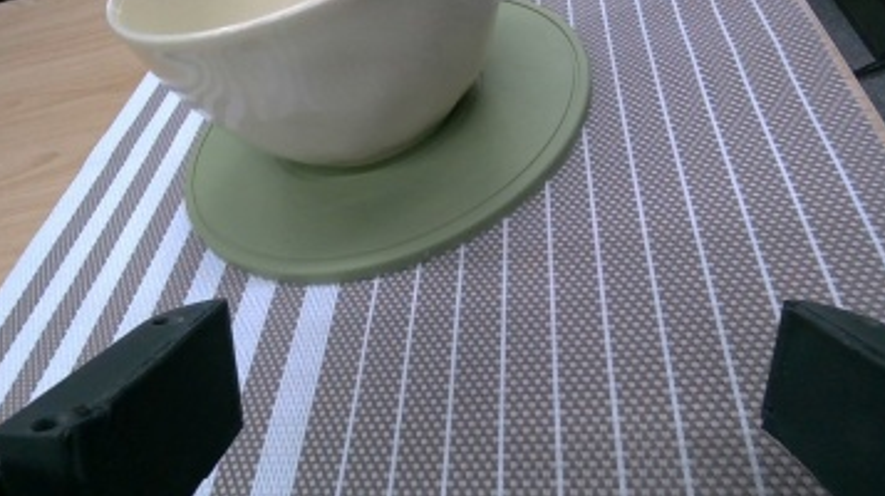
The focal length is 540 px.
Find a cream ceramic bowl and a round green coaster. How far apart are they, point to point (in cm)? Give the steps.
Cream ceramic bowl: at (303, 65), depth ≈ 12.9 cm
Round green coaster: at (402, 197), depth ≈ 17.2 cm
Gap across the image ≈ 3.2 cm
Depth gap = 17.2 − 12.9 = 4.3 cm
Straight-line distance = √(gap across the image² + depth gap²) = √(3.2² + 4.3²) = 5.4 cm
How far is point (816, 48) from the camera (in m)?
0.170
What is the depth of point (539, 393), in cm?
12.7
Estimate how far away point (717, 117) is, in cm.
16.3
